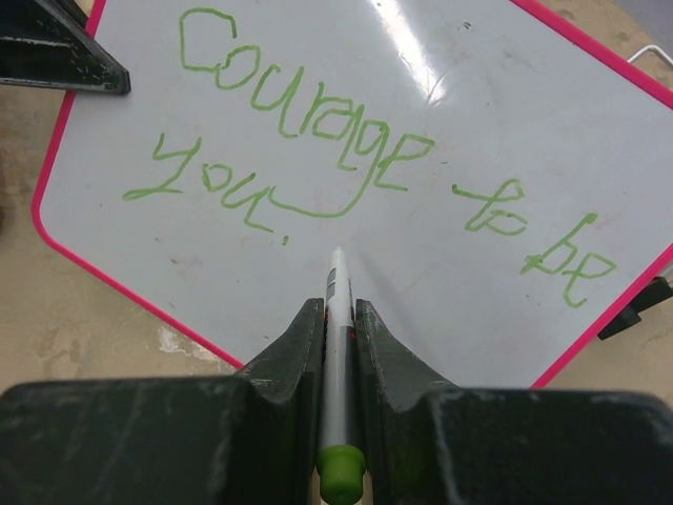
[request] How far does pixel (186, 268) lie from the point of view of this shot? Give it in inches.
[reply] Depth: 11.0 inches.
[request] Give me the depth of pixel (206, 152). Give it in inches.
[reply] It's roughly 10.0 inches from the lens.
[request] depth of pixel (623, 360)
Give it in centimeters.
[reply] 32.3 centimeters or so.
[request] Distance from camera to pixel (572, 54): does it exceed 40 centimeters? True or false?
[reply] false
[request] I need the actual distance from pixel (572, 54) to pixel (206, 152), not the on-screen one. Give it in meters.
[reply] approx 0.211 meters
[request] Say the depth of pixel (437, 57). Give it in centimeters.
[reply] That's 22.2 centimeters.
